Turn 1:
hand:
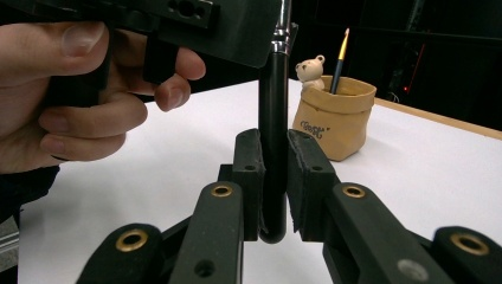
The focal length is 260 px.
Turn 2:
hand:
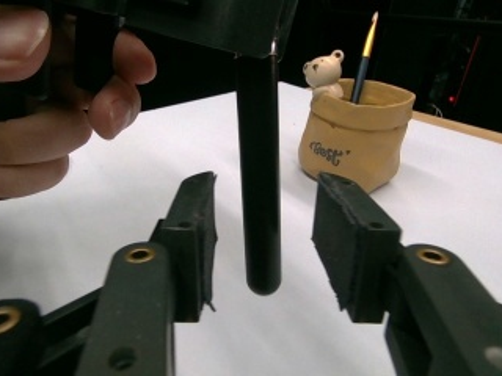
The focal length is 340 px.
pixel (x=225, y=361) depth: 16 centimetres
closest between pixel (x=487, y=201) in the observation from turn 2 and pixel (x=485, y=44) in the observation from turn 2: pixel (x=487, y=201) in the observation from turn 2
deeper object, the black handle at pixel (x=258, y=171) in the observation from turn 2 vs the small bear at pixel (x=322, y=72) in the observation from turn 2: the small bear
